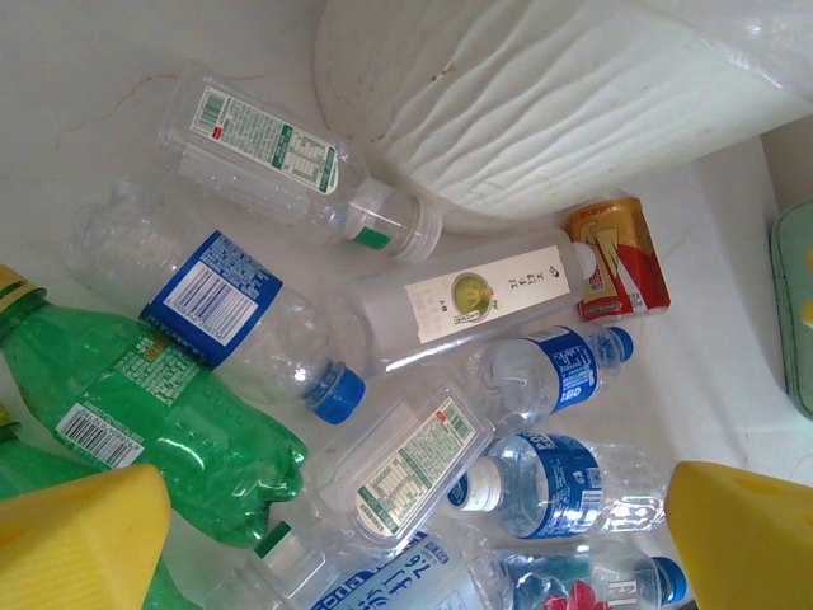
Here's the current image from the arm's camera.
If you extend the line from the white label located at column 455, row 301 through the green bottle located at column 114, row 390 beyond the green bottle located at column 114, row 390, does it keep heading left or right horizontally?
Left
If the blue label located at column 221, row 291 were pushed a little toward the left edge of the frame, would it get farther from the centre?
Yes
Which of the white label located at column 455, row 301 or the blue label located at column 221, row 291 would come nearer the other if slid leftward in the camera's view?
The white label
Panning which way, right or left, would carry the green bottle located at column 114, row 390 out of view before it ever reaches the centre?
Right
To push the white-green label located at column 230, row 121 aside, should the gripper travel along the left or right part of the frame?
Left
Which way, right or left, is the correct direction to pan the camera to centre the white-green label located at column 230, row 121?
Left
